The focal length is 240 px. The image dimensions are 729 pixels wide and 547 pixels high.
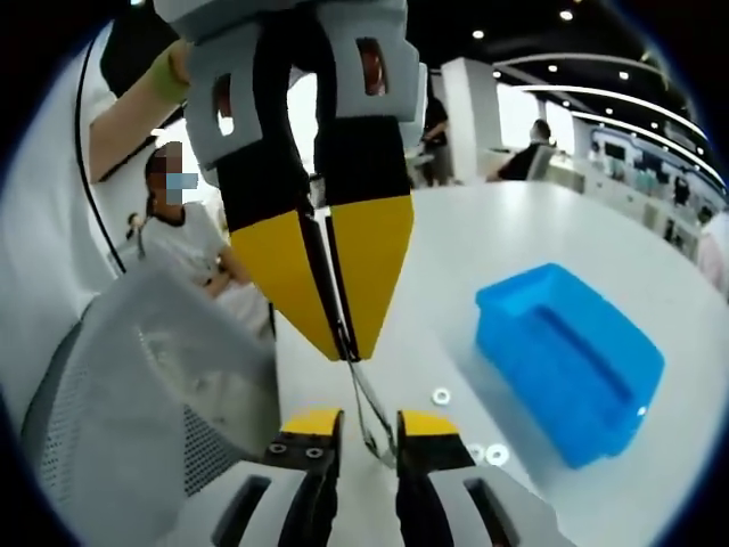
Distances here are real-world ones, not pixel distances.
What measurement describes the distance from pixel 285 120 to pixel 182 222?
3.091 feet

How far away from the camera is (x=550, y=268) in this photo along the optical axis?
0.198m

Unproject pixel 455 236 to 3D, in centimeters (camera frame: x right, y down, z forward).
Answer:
(15.6, -10.0, 39.7)

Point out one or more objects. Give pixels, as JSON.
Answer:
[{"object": "tweezers", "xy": [358, 394]}]

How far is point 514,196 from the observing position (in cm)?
59.9

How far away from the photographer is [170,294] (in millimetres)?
156

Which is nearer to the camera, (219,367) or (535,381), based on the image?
(535,381)

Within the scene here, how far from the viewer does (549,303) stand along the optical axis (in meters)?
0.211

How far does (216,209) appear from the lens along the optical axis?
3103mm

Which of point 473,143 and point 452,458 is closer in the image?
point 452,458

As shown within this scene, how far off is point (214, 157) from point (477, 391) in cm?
21.1

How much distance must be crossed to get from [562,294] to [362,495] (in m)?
0.256

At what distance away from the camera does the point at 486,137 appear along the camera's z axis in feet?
9.179

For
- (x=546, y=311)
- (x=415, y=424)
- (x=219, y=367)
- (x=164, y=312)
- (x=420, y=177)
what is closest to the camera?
(x=415, y=424)

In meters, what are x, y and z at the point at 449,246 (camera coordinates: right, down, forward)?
(0.134, -0.075, 0.369)

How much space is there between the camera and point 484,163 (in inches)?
118.64

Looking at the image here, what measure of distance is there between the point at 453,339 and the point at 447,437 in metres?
0.153

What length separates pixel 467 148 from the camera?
304.2 centimetres
